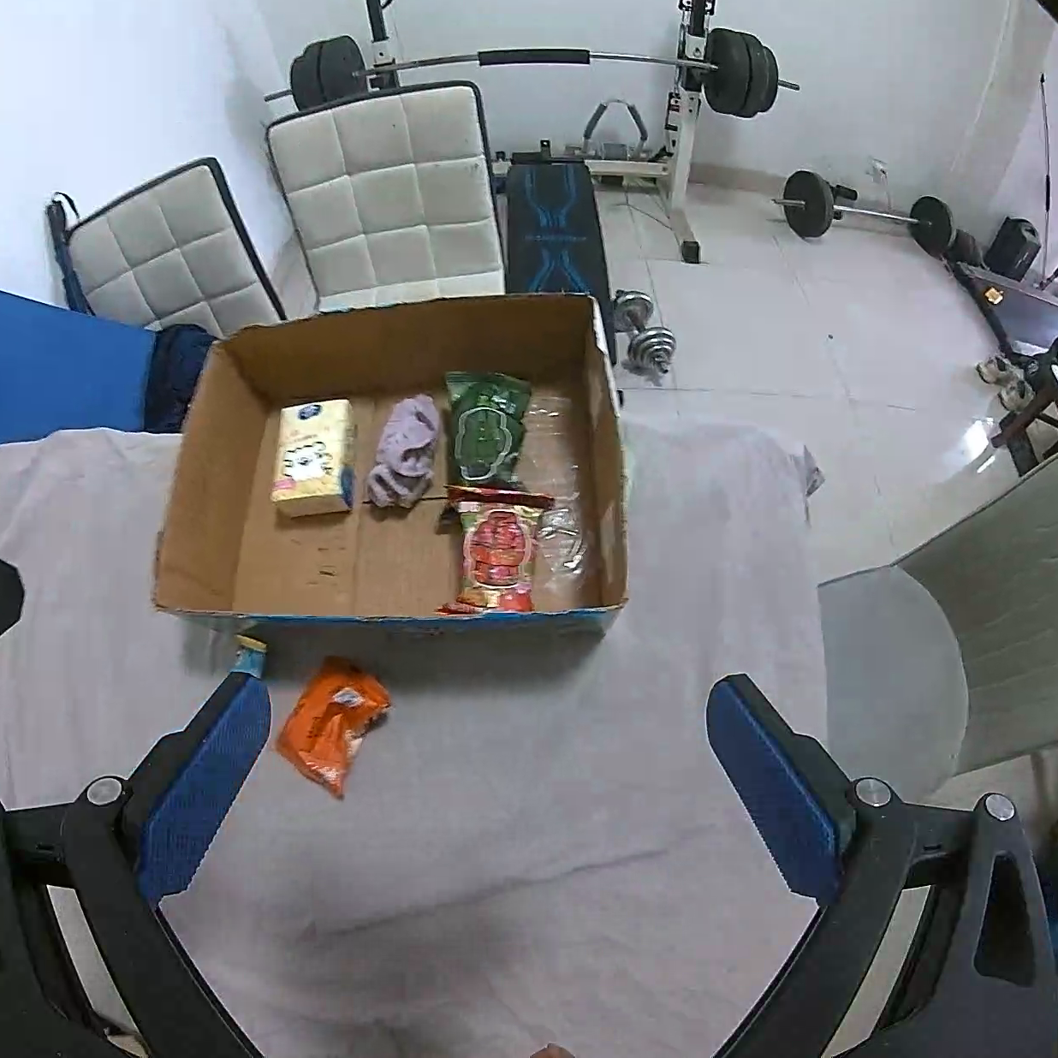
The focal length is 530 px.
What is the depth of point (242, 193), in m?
1.33
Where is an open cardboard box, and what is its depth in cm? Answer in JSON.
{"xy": [196, 502], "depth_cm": 38.0}
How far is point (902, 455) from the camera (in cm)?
117.5
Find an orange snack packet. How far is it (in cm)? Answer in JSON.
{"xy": [333, 722], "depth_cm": 36.1}
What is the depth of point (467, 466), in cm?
40.8
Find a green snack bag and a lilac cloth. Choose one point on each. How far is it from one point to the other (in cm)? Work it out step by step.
Green snack bag: pixel (484, 438), depth ≈ 40.7 cm
Lilac cloth: pixel (406, 448), depth ≈ 40.2 cm
Difference across the image ≈ 6.1 cm
Depth difference = 40.7 - 40.2 = 0.5 cm
Total distance = sqrt(difference across the image^2 + depth difference^2) = sqrt(6.1^2 + 0.5^2) = 6.1 cm
